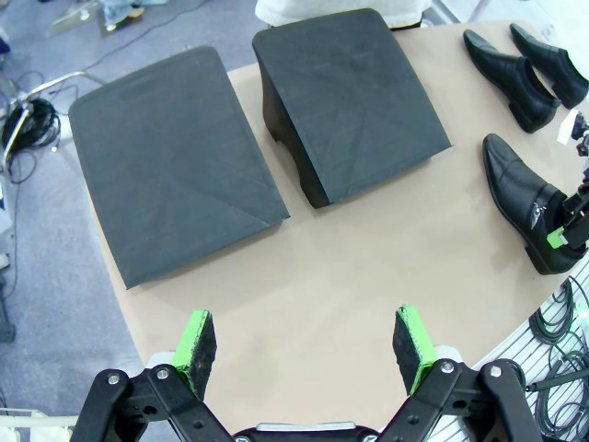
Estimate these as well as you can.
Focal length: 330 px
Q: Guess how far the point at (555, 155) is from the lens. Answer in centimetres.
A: About 54.7 centimetres.
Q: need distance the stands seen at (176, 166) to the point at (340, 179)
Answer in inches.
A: About 7.9 inches.
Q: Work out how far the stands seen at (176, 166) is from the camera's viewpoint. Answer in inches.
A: About 14.5 inches.
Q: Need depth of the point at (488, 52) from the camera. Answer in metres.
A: About 0.543 metres.
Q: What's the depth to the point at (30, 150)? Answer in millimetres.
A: About 1340 millimetres.
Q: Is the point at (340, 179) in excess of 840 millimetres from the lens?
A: Nope.
